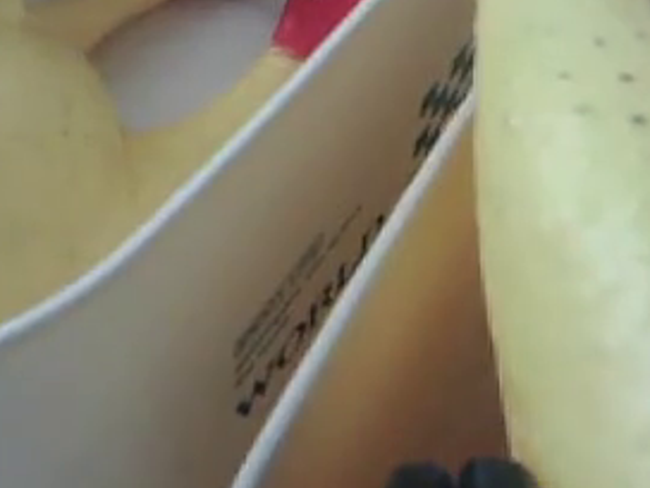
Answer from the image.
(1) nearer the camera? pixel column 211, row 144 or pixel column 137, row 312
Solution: pixel column 137, row 312
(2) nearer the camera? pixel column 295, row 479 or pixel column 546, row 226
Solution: pixel column 546, row 226
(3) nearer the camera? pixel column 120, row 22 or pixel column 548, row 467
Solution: pixel column 548, row 467
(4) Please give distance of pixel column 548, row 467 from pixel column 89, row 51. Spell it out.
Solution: twenty-eight centimetres
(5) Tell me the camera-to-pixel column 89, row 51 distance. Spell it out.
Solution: thirty-six centimetres
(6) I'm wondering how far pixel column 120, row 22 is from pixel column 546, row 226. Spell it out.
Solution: twenty-seven centimetres
